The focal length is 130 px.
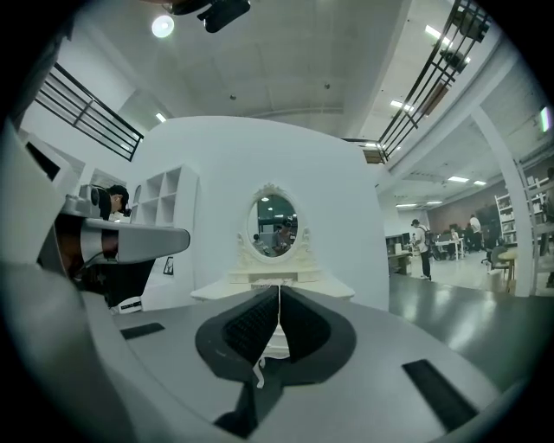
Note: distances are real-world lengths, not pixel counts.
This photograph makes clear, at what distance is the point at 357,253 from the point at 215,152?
6.028ft

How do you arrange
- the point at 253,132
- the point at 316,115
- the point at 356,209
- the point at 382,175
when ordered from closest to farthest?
the point at 356,209, the point at 253,132, the point at 382,175, the point at 316,115

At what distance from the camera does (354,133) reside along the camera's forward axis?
415.6 cm

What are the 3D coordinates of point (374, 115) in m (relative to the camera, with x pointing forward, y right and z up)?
(3.262, 3.415, 3.844)

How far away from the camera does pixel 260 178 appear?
1229mm

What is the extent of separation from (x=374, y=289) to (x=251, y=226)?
1.246 metres

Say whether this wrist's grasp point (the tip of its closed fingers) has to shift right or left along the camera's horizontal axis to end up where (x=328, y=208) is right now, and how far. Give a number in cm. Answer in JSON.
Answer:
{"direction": "right", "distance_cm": 44.3}

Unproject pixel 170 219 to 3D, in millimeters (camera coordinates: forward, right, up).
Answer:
(1161, -1169, 33)

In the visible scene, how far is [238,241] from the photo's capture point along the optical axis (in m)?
1.106

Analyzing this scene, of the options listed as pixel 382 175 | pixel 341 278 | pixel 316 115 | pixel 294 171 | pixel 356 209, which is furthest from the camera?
pixel 316 115

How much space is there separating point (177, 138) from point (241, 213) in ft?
5.820

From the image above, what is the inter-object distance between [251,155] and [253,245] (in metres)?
0.944

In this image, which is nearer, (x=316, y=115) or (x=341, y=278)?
(x=341, y=278)

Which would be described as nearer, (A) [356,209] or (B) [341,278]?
(B) [341,278]

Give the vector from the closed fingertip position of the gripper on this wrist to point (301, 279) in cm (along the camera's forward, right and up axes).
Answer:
(79.0, 17.0, -35.9)

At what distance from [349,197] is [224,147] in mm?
1481

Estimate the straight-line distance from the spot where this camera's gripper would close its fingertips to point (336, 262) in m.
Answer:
1.058

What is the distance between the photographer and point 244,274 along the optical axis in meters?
0.949

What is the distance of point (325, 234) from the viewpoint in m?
1.064

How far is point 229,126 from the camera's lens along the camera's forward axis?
144.0 centimetres

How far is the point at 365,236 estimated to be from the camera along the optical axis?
103.1 centimetres

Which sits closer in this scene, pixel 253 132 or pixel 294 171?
pixel 294 171

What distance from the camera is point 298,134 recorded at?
4.289ft

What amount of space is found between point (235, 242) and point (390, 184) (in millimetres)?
4167

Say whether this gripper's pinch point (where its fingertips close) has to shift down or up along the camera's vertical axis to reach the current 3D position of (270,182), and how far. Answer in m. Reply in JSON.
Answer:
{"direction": "up", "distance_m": 0.436}

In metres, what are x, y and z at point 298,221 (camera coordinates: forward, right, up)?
(1.101, 0.162, 0.004)

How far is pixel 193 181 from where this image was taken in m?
1.264
